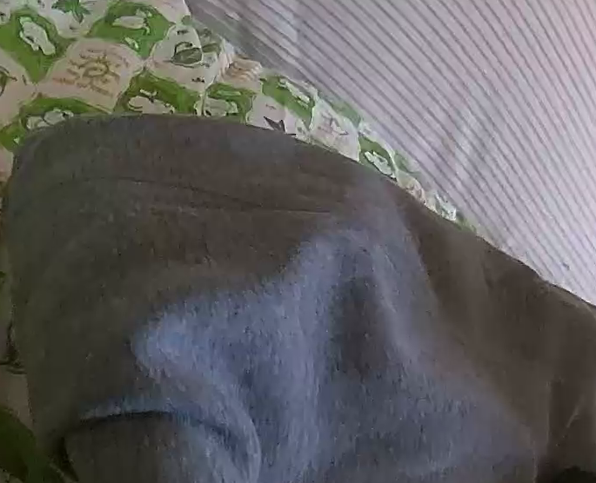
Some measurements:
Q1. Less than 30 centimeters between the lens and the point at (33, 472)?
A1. Yes

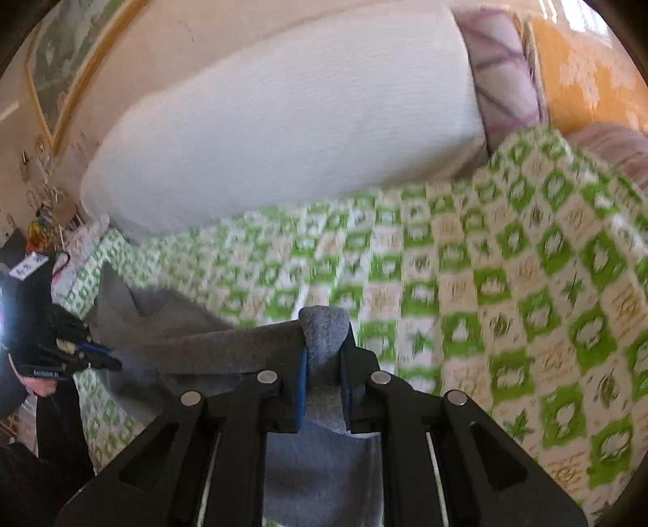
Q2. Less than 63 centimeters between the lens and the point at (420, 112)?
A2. Yes

